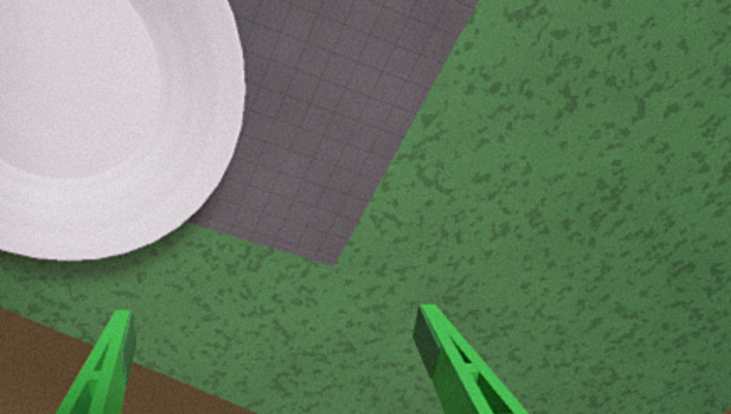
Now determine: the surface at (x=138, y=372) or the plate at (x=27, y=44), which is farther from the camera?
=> The surface at (x=138, y=372).
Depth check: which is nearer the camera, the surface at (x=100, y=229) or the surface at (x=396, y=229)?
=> The surface at (x=100, y=229).
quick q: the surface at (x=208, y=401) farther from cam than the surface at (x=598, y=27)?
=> Yes.
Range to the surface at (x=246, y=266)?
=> About 38.1 cm.
